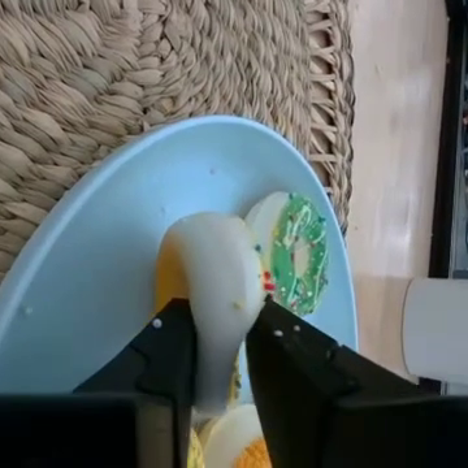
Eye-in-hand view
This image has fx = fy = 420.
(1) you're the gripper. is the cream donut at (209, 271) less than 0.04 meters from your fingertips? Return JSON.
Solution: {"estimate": true}
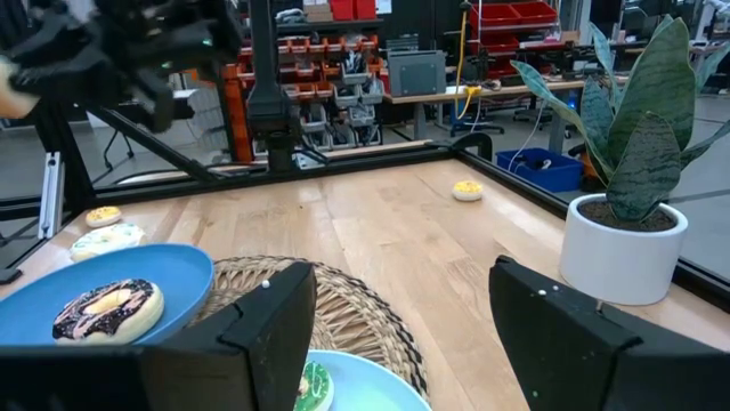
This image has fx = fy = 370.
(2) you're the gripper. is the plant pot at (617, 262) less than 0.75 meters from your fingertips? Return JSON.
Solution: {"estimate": true}
